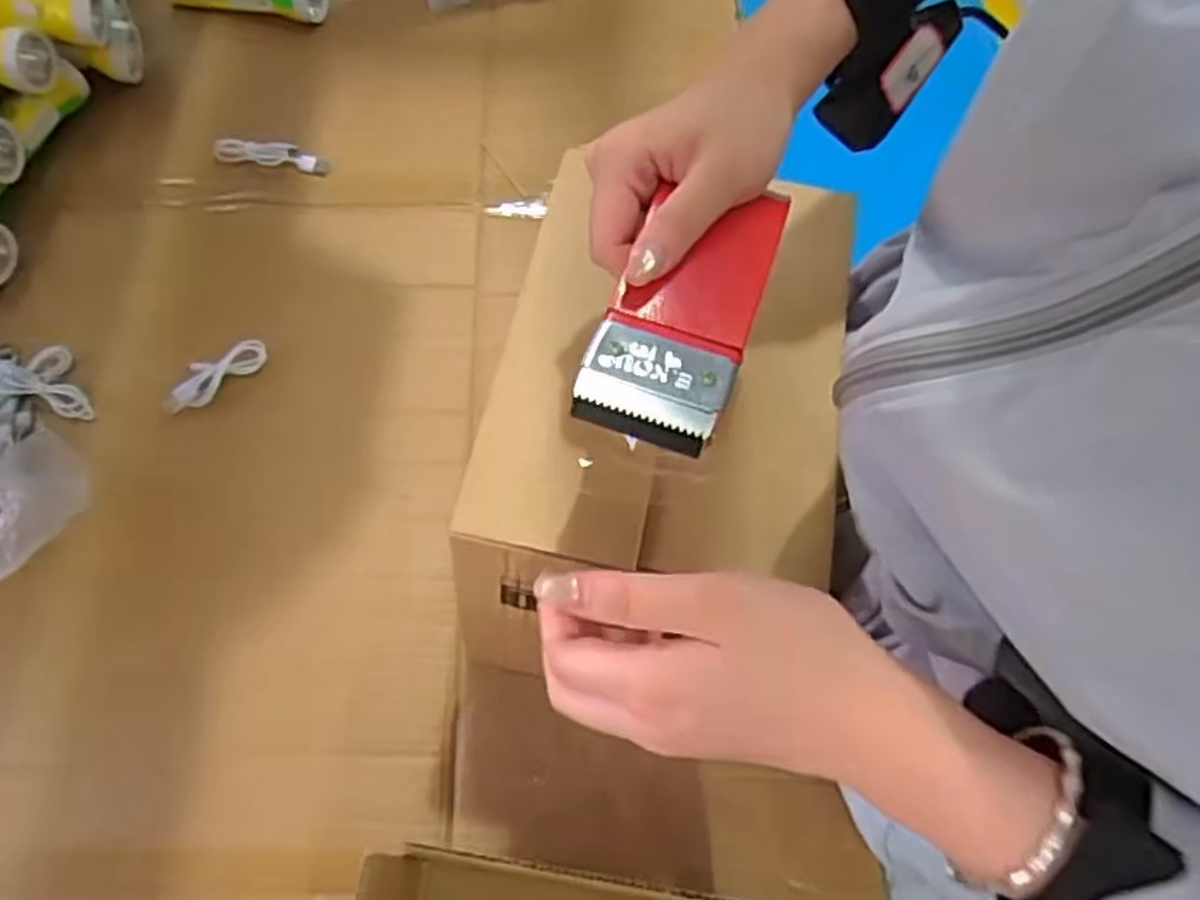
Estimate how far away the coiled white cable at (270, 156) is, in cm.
78.8
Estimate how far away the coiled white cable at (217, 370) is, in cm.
67.6
